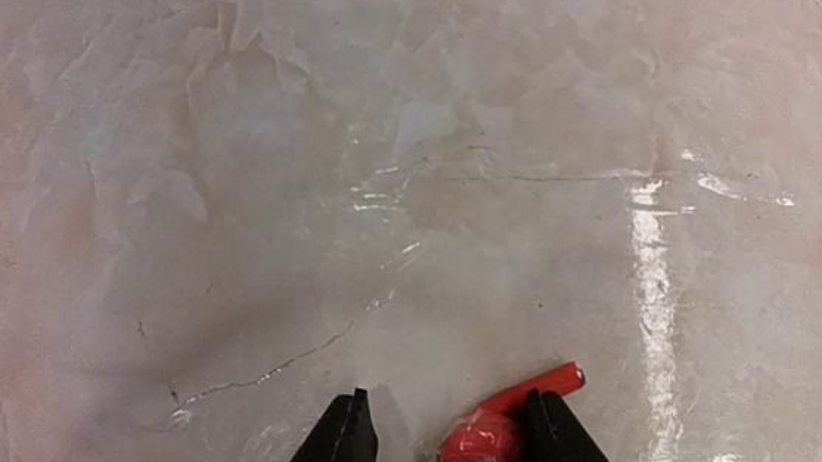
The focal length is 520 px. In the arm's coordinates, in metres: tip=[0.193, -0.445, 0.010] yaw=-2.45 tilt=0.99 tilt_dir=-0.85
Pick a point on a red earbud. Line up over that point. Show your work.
Red earbud: pixel (483, 443)
Going straight down, the gripper lands at: (446, 416)
Gap right in the image ~ 0.007 m
Gap up in the image ~ -0.006 m
Image right, in the arm's axes = (cos(yaw), sin(yaw)) = (cos(-2.45), sin(-2.45)) = (-0.770, -0.638)
Image up, in the arm's axes = (-sin(yaw), cos(yaw)) = (0.638, -0.770)
Move = gap right * image right + gap up * image up = 0.007 * (-0.770, -0.638) + (-0.006) * (0.638, -0.770) = (-0.009, 0.000) m
Target = tip + move = (0.193, -0.445) + (-0.009, 0.000) = (0.184, -0.445) m
Distance to move = sqrt((-0.009)**2 + 0.000**2) = 0.009 m
Lined up before moving (within 0.02 m)? 0.009 < 0.02, so yes
